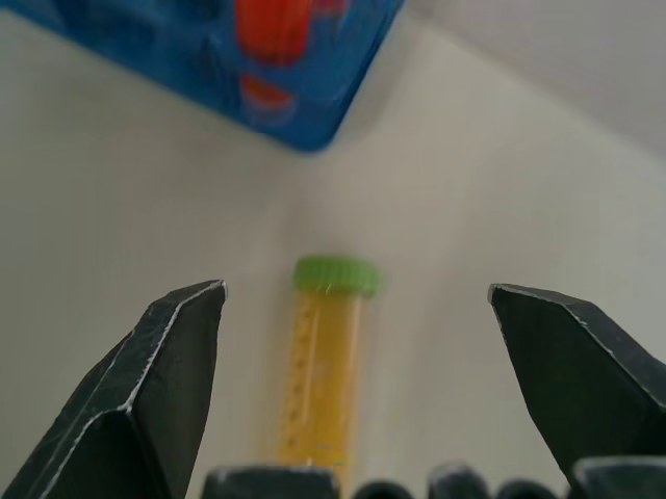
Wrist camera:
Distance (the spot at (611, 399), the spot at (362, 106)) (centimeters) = 19
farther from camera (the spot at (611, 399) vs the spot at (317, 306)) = spot at (317, 306)
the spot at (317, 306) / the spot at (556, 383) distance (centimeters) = 11
